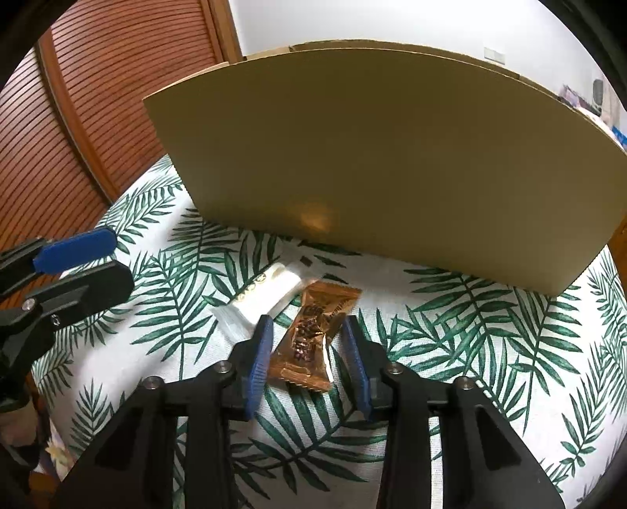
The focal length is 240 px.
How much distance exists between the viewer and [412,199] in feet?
0.350

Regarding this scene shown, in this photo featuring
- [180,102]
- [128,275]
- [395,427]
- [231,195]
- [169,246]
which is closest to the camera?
[395,427]

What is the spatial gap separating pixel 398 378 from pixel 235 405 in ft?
0.182

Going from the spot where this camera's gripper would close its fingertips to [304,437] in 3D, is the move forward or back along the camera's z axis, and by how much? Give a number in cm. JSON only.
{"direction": "back", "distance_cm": 3.4}

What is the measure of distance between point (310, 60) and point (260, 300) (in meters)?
0.120

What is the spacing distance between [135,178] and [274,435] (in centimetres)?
80.9

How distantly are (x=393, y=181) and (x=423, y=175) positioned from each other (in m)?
0.015

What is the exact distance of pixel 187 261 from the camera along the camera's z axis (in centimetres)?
17.6

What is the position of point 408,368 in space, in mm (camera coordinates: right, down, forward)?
(38, 40, 77)

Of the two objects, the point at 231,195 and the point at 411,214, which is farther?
the point at 231,195

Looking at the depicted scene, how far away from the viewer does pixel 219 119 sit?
105mm

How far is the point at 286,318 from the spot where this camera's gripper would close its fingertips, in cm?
1.5

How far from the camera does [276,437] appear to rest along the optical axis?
96 mm

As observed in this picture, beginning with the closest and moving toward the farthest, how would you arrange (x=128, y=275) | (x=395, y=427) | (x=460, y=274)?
(x=395, y=427) → (x=128, y=275) → (x=460, y=274)

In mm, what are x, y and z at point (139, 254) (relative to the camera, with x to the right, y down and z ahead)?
(-161, -5, 192)

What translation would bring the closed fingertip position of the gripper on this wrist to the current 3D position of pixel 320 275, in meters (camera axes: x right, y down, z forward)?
(0.008, -0.027, 0.022)

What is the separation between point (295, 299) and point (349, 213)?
0.195ft

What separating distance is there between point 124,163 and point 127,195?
446 millimetres

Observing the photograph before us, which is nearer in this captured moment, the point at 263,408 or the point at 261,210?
the point at 263,408

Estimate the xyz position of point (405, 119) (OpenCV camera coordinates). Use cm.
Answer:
(3.8, -5.4, 7.5)

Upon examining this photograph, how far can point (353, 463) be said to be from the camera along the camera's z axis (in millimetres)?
83

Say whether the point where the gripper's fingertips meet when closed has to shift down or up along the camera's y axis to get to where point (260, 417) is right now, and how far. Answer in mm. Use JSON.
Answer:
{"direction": "down", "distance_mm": 45}

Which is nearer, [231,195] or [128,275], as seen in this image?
[128,275]

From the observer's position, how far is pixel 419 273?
142 mm

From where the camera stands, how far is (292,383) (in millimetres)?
113

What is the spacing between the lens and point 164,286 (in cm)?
16.4

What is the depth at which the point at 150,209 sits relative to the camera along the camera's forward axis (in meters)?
0.237
